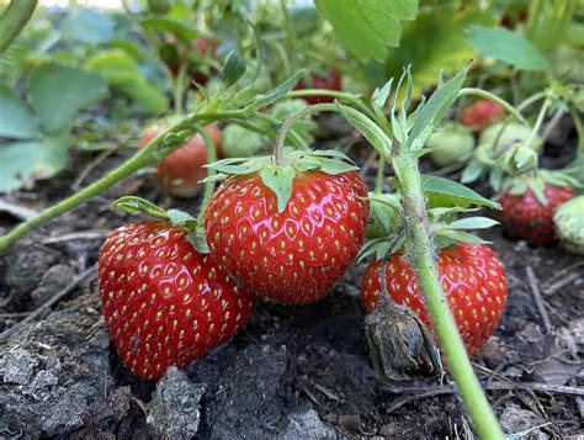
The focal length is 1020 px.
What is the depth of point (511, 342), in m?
0.264
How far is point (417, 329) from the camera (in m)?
0.216
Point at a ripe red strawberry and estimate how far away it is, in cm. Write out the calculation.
Pixel: (288, 233)
Opposite edges: (208, 242), (366, 222)
Span in pixels = sqrt((366 - 208)**2 + (242 - 222)**2) = 159 px
Real span ~ 3.5 cm
Depth = focal length * real span / span in pixels = 1020 * 3.5 / 159 = 22.5 cm
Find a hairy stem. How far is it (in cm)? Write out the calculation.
Pixel: (424, 274)
Opposite edges: (345, 106), (500, 436)
Span in pixels = sqrt((500 - 345)**2 + (436 - 106)**2) = 365 px
Real span ~ 7.1 cm
Depth = focal length * real span / span in pixels = 1020 * 7.1 / 365 = 19.8 cm
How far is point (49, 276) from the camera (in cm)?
28.1
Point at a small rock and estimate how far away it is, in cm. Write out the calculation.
Pixel: (175, 406)
Opposite edges: (173, 438), (179, 370)
Span in pixels = sqrt((179 - 173)**2 + (438 - 370)**2) = 68 px
Real span ~ 1.5 cm
Depth = focal length * real span / span in pixels = 1020 * 1.5 / 68 = 22.5 cm
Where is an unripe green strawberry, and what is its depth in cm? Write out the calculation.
Pixel: (451, 144)
Opposite edges: (430, 155), (471, 133)
Span in pixels = sqrt((471 - 430)**2 + (155 - 133)**2) = 47 px
Real span ~ 1.6 cm
Depth = focal length * real span / span in pixels = 1020 * 1.6 / 47 = 34.7 cm
